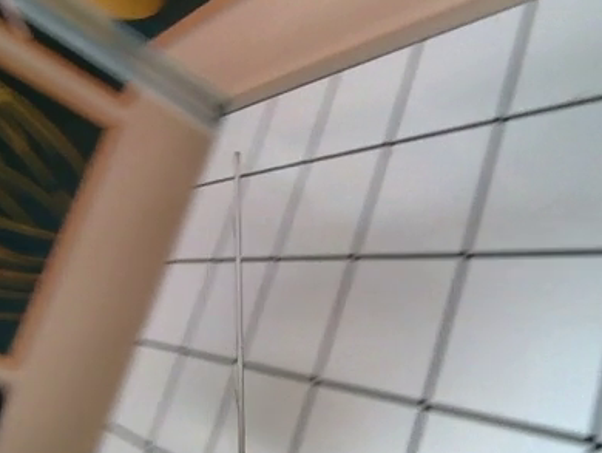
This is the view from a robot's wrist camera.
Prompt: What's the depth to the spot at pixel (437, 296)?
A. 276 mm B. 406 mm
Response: B

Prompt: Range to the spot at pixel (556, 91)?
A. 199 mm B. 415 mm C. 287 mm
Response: B

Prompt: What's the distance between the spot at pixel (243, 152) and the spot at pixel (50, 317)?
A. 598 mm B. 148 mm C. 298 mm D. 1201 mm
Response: C

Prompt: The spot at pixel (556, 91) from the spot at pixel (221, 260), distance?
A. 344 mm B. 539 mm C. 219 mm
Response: A

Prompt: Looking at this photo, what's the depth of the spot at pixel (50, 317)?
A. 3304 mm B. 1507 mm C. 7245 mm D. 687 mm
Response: D

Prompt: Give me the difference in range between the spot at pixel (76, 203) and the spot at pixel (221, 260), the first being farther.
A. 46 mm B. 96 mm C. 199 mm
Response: B

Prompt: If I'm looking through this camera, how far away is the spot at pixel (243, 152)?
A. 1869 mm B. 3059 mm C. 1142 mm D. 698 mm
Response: D

